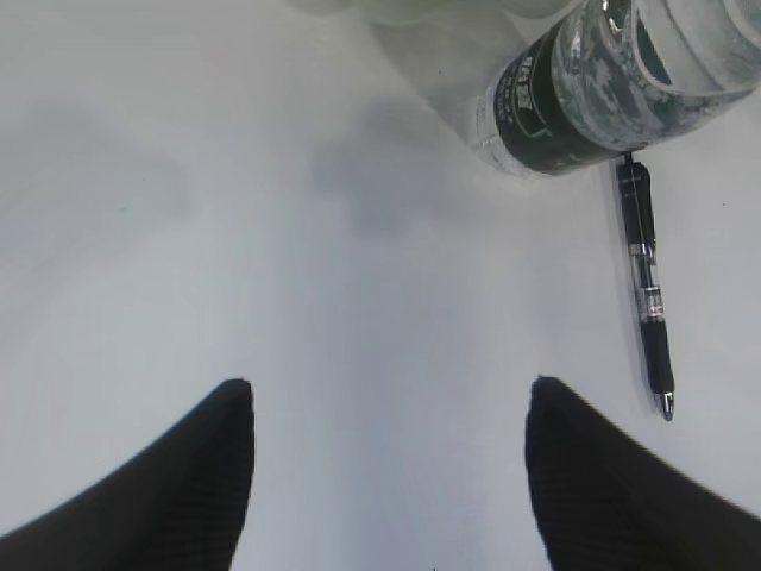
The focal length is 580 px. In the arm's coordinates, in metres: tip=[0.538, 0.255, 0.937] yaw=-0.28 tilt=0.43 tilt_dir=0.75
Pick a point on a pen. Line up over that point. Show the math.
Pen: pixel (633, 173)
Spot straight below the gripper: (310, 331)
Offset right in the image ~ 0.167 m
Offset up in the image ~ 0.080 m
Image right, in the arm's axes = (cos(yaw), sin(yaw)) = (cos(-0.28), sin(-0.28)) = (0.961, -0.276)
Image up, in the arm's axes = (-sin(yaw), cos(yaw)) = (0.276, 0.961)
Move = offset right * image right + offset up * image up = 0.167 * (0.961, -0.276) + 0.080 * (0.276, 0.961) = (0.183, 0.031) m
Target = tip + move = (0.538, 0.255) + (0.183, 0.031) = (0.721, 0.286) m
Length of the move = sqrt(0.183**2 + 0.031**2) = 0.186 m
Lined up already (within 0.02 m)? 0.186 >= 0.02, so no
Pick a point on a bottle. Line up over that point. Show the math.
Bottle: pixel (630, 74)
Spot straight below the gripper: (310, 331)
Offset right in the image ~ 0.089 m
Offset up in the image ~ 0.092 m
Image right, in the arm's axes = (cos(yaw), sin(yaw)) = (cos(-0.28), sin(-0.28)) = (0.961, -0.276)
Image up, in the arm's axes = (-sin(yaw), cos(yaw)) = (0.276, 0.961)
Move = offset right * image right + offset up * image up = 0.089 * (0.961, -0.276) + 0.092 * (0.276, 0.961) = (0.111, 0.064) m
Target = tip + move = (0.538, 0.255) + (0.111, 0.064) = (0.649, 0.319) m
Length of the move = sqrt(0.111**2 + 0.064**2) = 0.128 m
Lined up already (within 0.02 m)? 0.128 >= 0.02, so no
